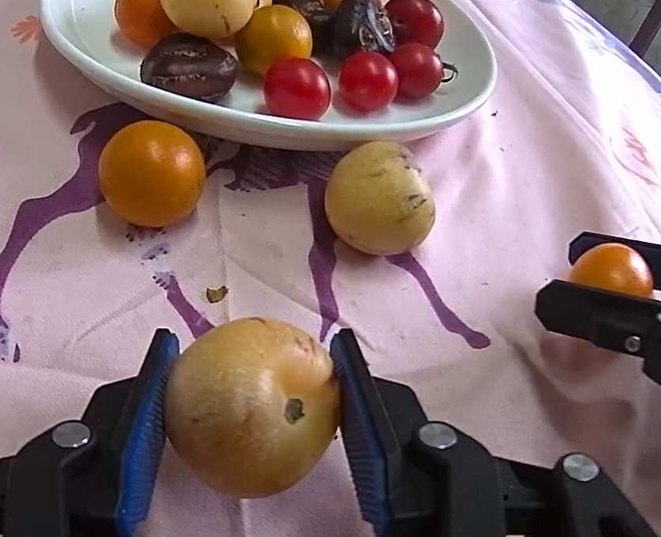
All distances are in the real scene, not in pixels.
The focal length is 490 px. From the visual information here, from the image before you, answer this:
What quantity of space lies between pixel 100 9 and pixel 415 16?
0.18m

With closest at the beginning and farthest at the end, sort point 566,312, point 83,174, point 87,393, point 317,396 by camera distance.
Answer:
point 317,396 < point 87,393 < point 566,312 < point 83,174

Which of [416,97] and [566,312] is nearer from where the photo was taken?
[566,312]

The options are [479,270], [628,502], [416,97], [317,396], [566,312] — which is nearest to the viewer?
[628,502]

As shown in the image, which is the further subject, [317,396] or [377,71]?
[377,71]

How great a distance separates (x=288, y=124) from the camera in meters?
0.17

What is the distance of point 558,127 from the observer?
11.01 inches

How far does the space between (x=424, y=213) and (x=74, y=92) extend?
0.17m

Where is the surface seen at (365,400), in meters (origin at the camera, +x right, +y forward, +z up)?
(0.007, 0.095, -0.026)

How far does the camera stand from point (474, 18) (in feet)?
1.22

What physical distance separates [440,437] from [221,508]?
0.07 meters

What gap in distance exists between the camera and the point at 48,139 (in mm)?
176

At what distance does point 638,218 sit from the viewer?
25.0 centimetres

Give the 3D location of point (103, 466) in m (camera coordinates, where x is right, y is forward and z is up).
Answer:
(-0.036, 0.070, -0.034)

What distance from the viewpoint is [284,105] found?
0.19 m

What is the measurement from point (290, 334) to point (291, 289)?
6.4 centimetres

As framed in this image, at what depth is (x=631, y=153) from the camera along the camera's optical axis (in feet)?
0.99

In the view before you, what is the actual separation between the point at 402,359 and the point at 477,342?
1.28 inches

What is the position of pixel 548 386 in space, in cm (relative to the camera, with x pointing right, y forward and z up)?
(8.4, 16.9, -4.5)

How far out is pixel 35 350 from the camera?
0.13m

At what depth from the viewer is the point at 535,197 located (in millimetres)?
239

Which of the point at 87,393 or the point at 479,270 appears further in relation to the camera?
the point at 479,270
